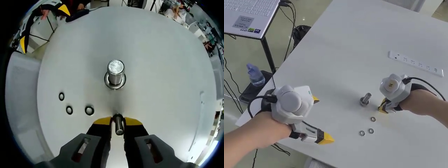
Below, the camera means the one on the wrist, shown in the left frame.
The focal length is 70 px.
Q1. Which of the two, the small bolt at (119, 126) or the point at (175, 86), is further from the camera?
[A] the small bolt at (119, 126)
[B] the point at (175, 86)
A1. [B]

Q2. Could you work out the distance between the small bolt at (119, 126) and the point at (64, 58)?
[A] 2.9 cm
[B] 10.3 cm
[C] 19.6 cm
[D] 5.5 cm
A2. [C]

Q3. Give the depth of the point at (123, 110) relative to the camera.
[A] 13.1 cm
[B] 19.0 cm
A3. [A]

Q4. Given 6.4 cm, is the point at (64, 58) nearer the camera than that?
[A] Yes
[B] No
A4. [B]

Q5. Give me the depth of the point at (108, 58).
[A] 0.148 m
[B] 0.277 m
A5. [A]

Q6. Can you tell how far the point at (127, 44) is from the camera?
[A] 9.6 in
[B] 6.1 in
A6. [B]

